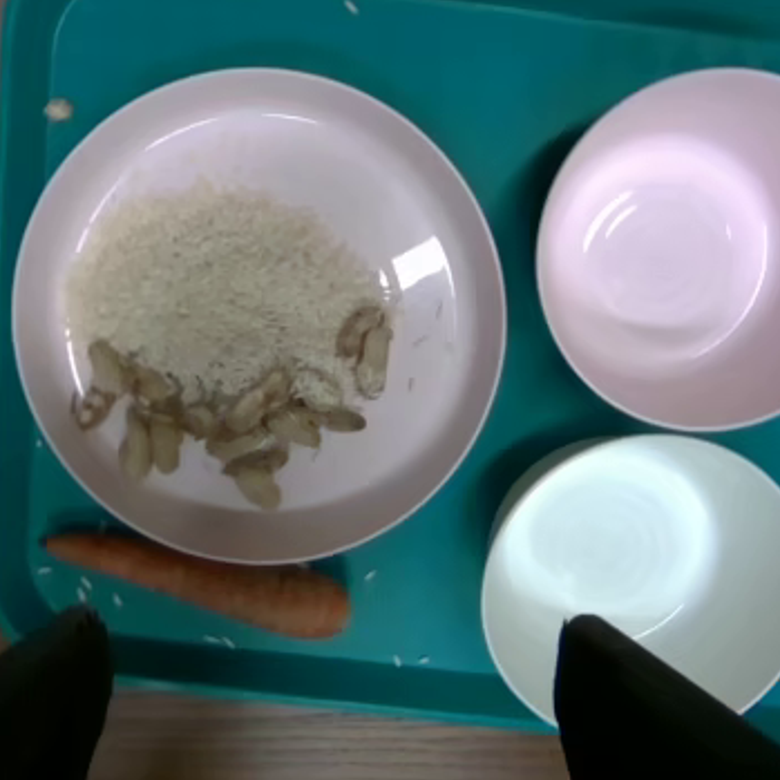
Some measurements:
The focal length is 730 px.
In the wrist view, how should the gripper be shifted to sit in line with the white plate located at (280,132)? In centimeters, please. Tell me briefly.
Roughly 2.0 centimetres to the left and 3.8 centimetres up.
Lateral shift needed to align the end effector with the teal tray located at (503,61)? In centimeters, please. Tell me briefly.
Approximately 6.5 centimetres to the right.
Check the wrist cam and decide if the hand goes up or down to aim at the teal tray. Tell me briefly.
In the picture, up.
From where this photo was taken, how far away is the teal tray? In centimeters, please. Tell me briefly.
The teal tray sits about 27.7 centimetres away.
